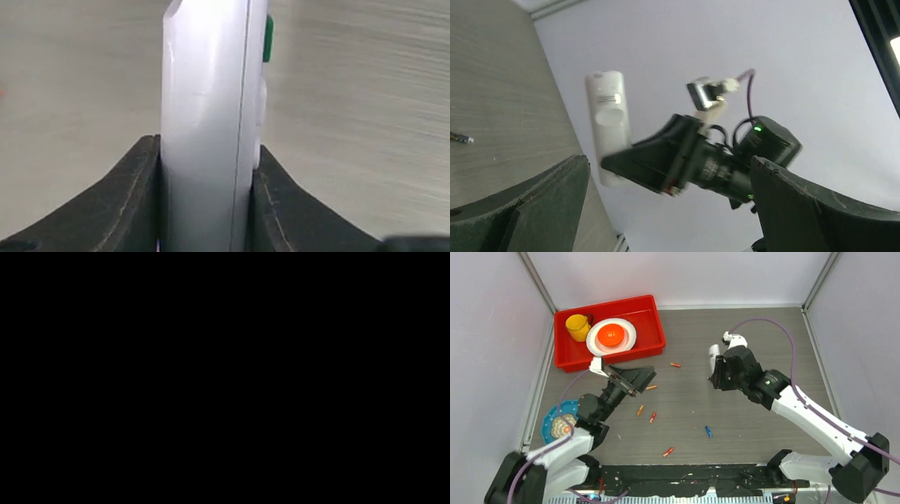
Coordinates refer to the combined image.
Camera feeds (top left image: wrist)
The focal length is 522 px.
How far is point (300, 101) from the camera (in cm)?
31.5
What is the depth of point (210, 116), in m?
0.102
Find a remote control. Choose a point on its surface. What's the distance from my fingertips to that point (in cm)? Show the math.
Where the fingertips would meet: at (201, 154), depth ~ 14.9 cm
Remote control: at (217, 38), depth ~ 9.8 cm
Forward = object depth - fingertip depth = 9.8 - 14.9 = -5.1 cm
Right of the fingertips ~ 0.4 cm
Down from the fingertips ~ -2.8 cm
Straight-line distance = sqrt(forward**2 + right**2 + down**2) = sqrt((-5.1)**2 + 0.4**2 + (-2.8)**2) = 5.8 cm
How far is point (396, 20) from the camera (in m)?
0.303
